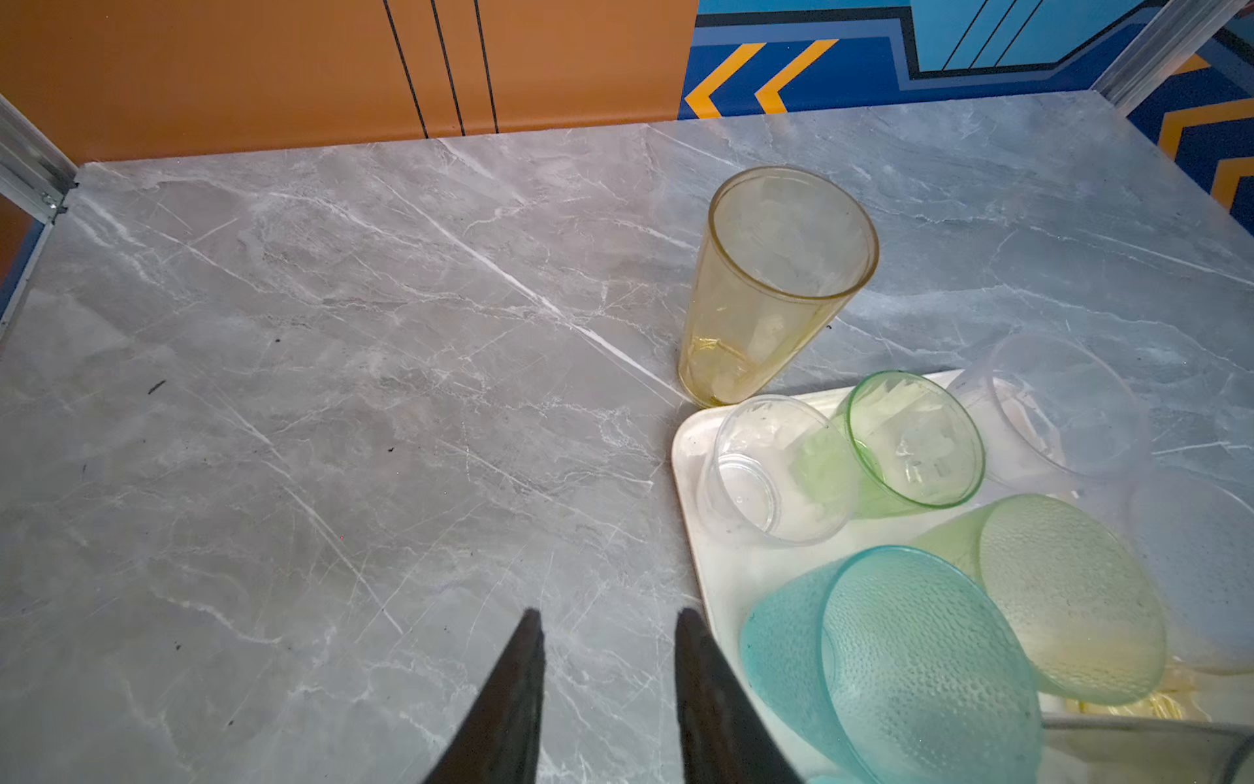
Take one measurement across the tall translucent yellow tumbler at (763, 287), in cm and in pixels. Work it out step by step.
Real span ≈ 7.4 cm
Edges: (706, 230), (813, 337)
Span in the image = √((813 - 706)² + (337 - 230)²) = 151 px
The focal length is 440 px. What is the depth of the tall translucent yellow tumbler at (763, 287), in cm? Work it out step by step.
Depth = focal length × real span / span in the image = 440 × 7.4 / 151 = 21.6 cm
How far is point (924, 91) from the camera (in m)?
0.539
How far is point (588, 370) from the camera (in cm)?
33.4
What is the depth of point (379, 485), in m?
0.287
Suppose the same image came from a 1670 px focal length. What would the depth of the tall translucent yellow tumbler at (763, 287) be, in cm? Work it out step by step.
Depth = focal length × real span / span in the image = 1670 × 7.4 / 151 = 81.8 cm
